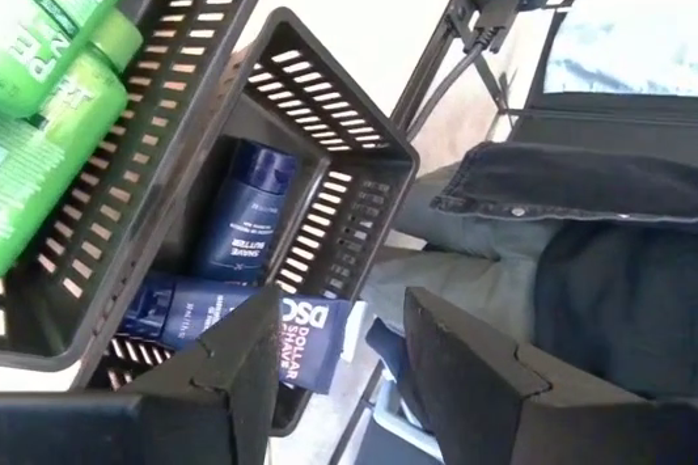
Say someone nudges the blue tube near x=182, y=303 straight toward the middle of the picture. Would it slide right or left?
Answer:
right
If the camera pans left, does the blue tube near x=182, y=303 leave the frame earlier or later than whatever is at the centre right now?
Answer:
later
